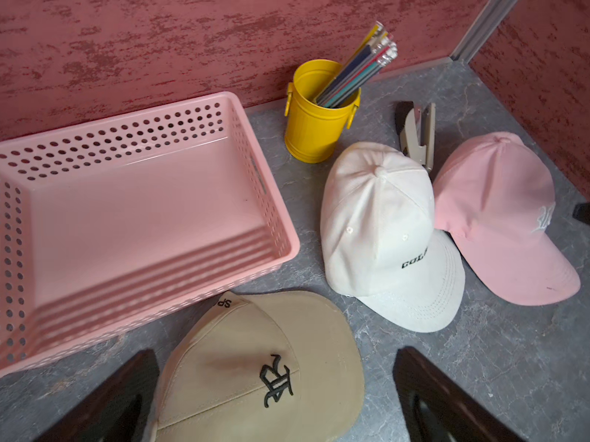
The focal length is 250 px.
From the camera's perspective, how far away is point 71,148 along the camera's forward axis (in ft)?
1.042

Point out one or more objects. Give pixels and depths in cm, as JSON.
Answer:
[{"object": "pink basket", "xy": [280, 238], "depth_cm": 32.9}, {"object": "stapler", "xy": [418, 129], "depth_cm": 47.9}, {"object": "tan cap", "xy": [250, 362], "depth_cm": 25.1}]

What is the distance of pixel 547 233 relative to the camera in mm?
473

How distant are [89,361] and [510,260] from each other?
0.599 meters

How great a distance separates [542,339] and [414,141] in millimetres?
337

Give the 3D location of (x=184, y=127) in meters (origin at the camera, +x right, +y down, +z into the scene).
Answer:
(-0.171, -0.134, 0.369)

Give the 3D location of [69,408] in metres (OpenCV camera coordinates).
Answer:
(-0.255, 0.198, 0.261)

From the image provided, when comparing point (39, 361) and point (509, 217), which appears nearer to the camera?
point (39, 361)

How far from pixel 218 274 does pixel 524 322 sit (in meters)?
0.457

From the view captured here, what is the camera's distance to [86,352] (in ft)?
0.926

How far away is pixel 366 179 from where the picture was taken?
1.015 feet

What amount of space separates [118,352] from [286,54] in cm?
49.0

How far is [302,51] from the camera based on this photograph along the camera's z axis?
0.443m

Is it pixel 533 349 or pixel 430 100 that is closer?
pixel 533 349

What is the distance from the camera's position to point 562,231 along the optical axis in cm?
48.0

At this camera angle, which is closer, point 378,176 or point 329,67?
point 378,176

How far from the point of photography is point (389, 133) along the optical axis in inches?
19.63

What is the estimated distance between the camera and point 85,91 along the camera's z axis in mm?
329
